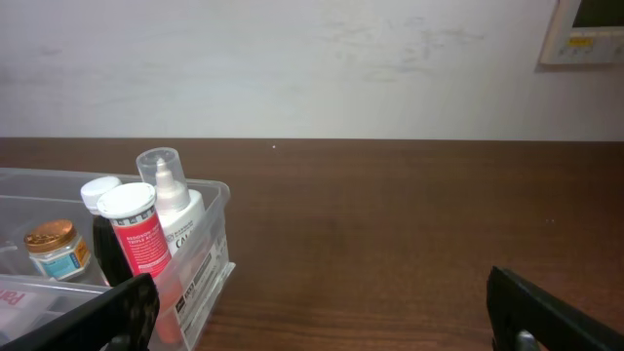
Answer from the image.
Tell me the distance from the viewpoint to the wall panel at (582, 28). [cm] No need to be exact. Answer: Estimated at 48 centimeters.
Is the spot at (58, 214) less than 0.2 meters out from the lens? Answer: No.
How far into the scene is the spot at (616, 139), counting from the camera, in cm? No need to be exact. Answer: 58 centimeters, roughly.
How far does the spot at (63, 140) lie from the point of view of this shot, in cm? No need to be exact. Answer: It's 64 centimeters away.
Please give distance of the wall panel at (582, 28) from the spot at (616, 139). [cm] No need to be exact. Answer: ~24 centimeters
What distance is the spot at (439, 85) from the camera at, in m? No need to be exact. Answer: About 0.56 meters.
